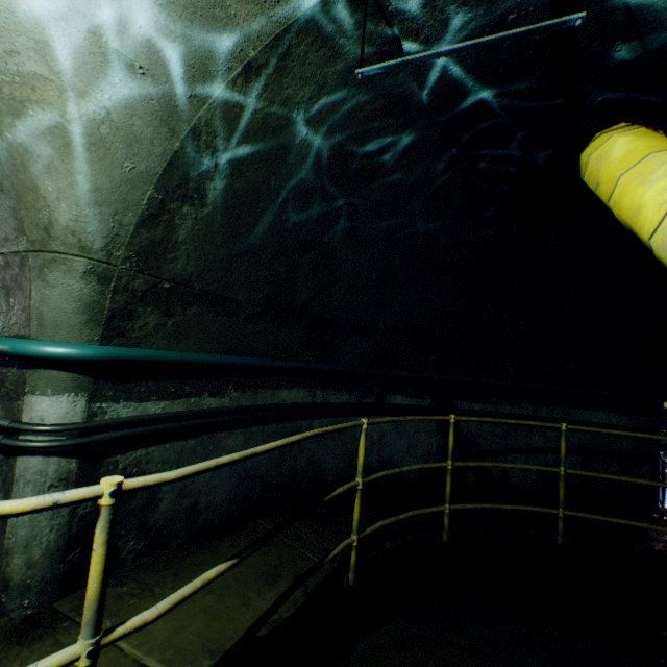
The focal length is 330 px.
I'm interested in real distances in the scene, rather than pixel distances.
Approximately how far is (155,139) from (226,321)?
1622 millimetres

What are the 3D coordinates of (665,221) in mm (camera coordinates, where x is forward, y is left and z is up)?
(1527, -1520, 513)

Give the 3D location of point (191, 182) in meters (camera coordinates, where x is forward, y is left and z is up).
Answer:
(2.45, 1.04, 1.11)

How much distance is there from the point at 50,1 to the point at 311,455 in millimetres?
4384

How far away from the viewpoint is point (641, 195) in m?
1.69

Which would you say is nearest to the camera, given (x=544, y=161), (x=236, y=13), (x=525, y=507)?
(x=236, y=13)

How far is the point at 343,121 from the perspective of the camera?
2713 millimetres

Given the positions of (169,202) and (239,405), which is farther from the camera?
(239,405)

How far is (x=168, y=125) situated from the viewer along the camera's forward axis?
2.11 meters

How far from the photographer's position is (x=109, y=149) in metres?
2.00

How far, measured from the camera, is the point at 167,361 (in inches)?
105

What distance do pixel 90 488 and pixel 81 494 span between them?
1.1 inches

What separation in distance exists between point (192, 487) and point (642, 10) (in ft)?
15.0

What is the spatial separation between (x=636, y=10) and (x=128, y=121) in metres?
2.91

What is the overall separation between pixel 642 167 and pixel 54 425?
12.2 ft

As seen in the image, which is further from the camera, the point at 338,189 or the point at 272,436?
the point at 272,436

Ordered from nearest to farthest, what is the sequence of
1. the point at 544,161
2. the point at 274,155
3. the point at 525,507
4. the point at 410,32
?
1. the point at 410,32
2. the point at 274,155
3. the point at 544,161
4. the point at 525,507

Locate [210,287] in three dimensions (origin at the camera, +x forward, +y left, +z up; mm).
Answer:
(3041, 1126, 423)

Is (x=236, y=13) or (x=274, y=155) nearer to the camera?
(x=236, y=13)

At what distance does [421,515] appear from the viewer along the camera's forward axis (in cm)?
397

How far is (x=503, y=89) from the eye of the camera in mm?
2365

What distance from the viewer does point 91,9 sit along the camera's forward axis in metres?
1.62

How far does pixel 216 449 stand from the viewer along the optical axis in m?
3.33
